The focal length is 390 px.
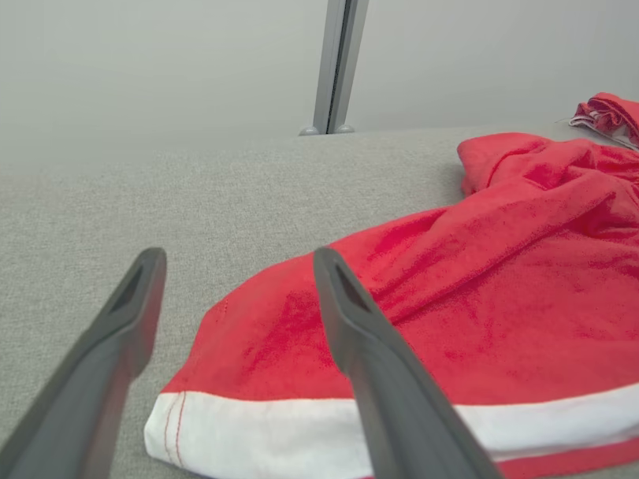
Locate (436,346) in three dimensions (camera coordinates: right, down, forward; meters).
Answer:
(0.057, 0.053, 0.205)

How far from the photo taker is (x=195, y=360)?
0.18 meters

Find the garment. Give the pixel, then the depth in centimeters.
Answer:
(496, 316), 22.1 centimeters

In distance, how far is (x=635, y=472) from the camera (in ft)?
0.63

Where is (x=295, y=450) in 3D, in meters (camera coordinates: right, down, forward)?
(-0.010, 0.088, 0.163)

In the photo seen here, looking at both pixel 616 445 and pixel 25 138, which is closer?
pixel 616 445

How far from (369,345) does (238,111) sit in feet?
2.18

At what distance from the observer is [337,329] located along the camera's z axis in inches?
3.32

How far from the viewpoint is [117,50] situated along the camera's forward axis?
54.9 centimetres

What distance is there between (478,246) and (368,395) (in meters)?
0.16

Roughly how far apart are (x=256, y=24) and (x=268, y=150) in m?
0.32

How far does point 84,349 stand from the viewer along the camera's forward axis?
0.215 ft

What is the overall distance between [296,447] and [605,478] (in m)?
0.14

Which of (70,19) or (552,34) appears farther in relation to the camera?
(552,34)

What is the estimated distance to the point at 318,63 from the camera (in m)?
0.67

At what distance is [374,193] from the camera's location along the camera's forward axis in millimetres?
331

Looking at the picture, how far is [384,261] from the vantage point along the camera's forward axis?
0.22 meters

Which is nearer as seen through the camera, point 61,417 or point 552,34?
point 61,417
